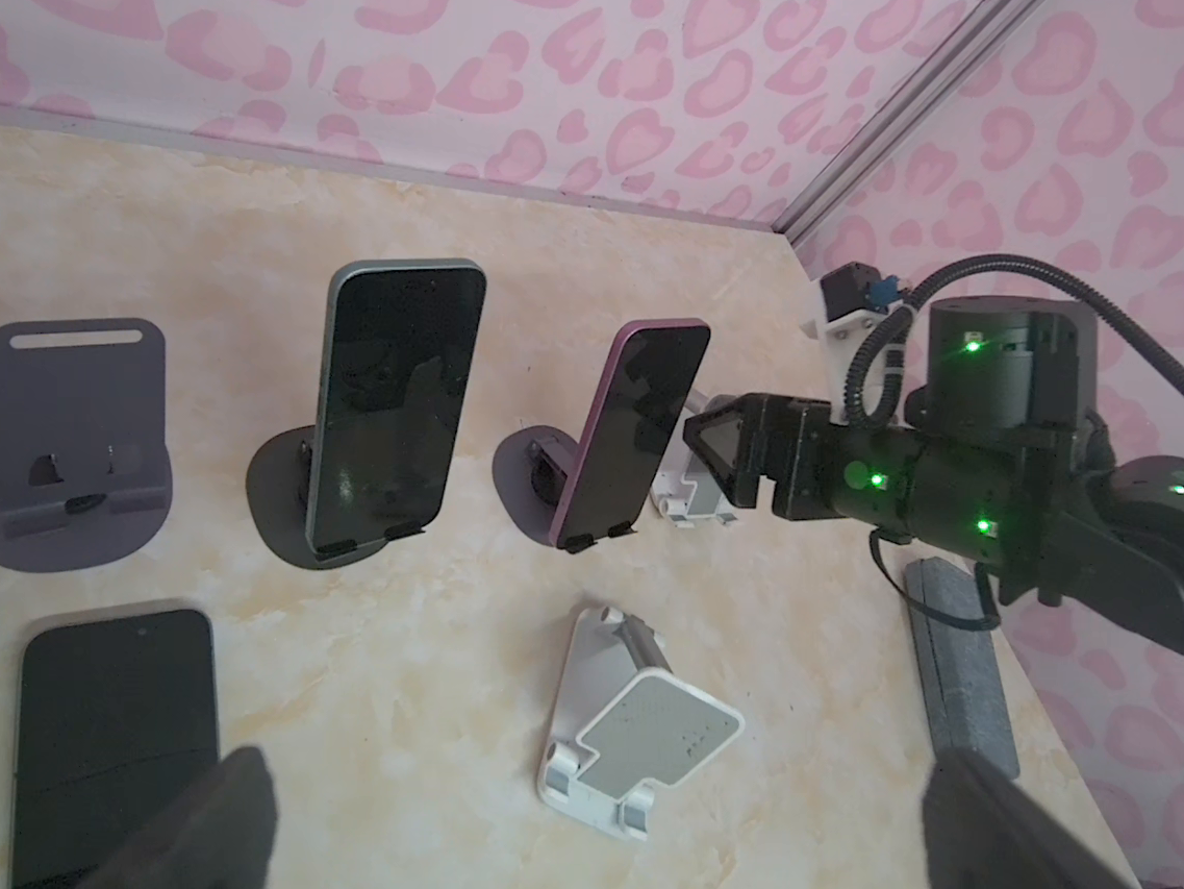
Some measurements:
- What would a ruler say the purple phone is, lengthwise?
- ~0.149 metres
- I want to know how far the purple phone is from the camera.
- ~0.381 metres
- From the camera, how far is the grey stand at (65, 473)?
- ~0.291 metres
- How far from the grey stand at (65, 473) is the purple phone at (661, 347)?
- ~0.277 metres
